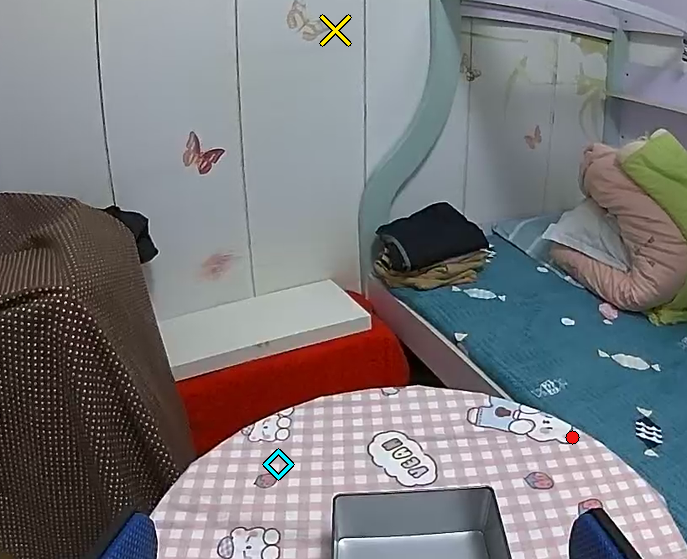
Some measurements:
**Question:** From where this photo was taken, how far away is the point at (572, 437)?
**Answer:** 21.8 in

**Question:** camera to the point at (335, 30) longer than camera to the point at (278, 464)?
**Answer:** Yes

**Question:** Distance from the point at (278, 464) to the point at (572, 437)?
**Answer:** 13.8 in

